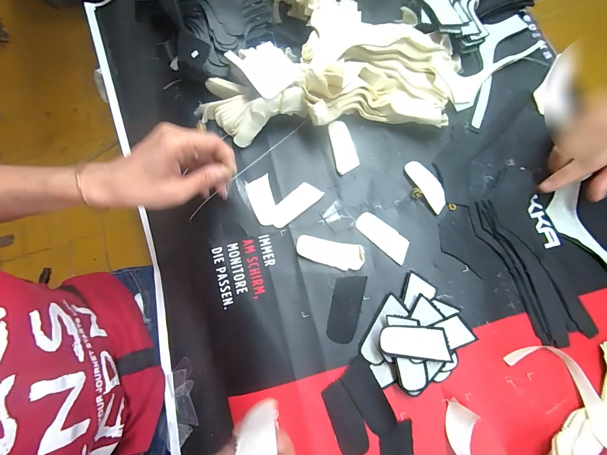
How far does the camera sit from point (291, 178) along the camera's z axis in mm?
360

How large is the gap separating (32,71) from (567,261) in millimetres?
1857

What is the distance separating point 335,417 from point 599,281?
329 millimetres

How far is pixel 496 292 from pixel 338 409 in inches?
8.44

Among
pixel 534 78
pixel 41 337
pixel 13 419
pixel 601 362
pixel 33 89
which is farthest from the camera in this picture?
pixel 33 89

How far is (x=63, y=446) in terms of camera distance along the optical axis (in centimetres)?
21.7

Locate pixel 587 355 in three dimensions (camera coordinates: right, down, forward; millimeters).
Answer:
(301, 136, 314)

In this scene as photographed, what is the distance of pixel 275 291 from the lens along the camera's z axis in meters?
0.331

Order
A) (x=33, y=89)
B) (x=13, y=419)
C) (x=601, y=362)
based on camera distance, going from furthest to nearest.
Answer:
1. (x=33, y=89)
2. (x=601, y=362)
3. (x=13, y=419)

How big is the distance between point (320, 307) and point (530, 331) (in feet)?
0.745

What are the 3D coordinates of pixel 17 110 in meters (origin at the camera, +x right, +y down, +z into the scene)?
(-1.151, -0.471, 1.196)

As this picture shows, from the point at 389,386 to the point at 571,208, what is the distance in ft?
0.972

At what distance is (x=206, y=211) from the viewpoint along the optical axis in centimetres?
36.0

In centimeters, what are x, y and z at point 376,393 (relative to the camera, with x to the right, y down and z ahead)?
(7.5, 17.2, 30.7)

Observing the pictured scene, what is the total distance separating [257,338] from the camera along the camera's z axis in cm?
32.5

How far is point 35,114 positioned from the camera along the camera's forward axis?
120.1cm

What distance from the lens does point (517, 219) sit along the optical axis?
0.347 metres

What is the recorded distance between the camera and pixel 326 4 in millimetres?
377

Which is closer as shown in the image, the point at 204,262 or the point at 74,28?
the point at 204,262

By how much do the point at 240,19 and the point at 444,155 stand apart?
0.998 ft

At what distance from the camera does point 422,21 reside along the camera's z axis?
35.8 cm

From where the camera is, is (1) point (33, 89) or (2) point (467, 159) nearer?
(2) point (467, 159)
